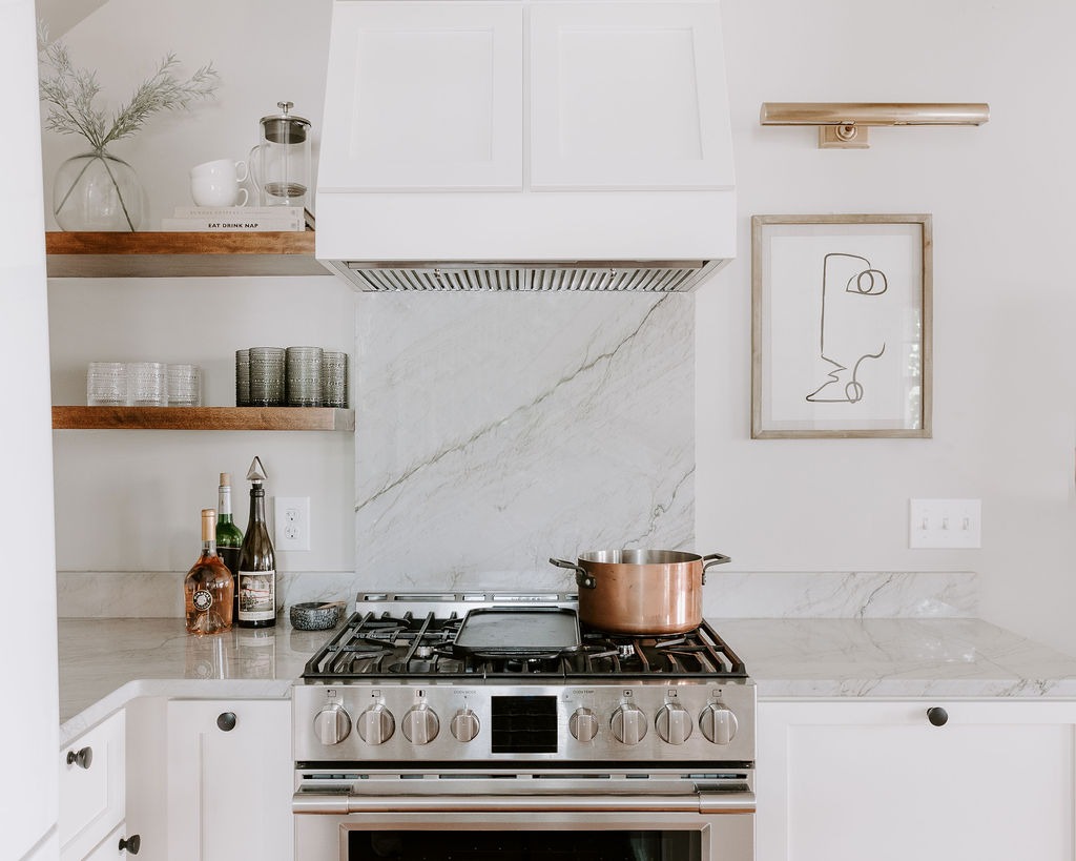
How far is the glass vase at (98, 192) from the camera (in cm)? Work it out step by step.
Edge pixels: (52, 196), (144, 196)
Physical span ≈ 21.5 cm
Apparent span = 144 - 52 = 92 px
Focal length ≈ 800 px
Depth = focal length · physical span / apparent span = 800 · 21.5 / 92 = 187.0 cm
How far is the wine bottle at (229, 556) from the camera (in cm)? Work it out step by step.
Edge pixels: (221, 473), (236, 622)
Physical span ≈ 35.9 cm
Apparent span = √((236 - 221)² + (622 - 473)²) = 150 px
Depth = focal length · physical span / apparent span = 800 · 35.9 / 150 = 191.5 cm
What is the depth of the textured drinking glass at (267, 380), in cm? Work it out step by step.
Edge pixels: (267, 346), (267, 406)
Physical span ≈ 14.0 cm
Apparent span = 406 - 346 = 60 px
Depth = focal length · physical span / apparent span = 800 · 14.0 / 60 = 186.7 cm
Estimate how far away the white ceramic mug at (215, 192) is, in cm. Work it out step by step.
Edge pixels: (191, 194), (246, 190)
Physical span ≈ 12.8 cm
Apparent span = √((246 - 191)² + (194 - 190)²) = 55 px
Depth = focal length · physical span / apparent span = 800 · 12.8 / 55 = 186.2 cm
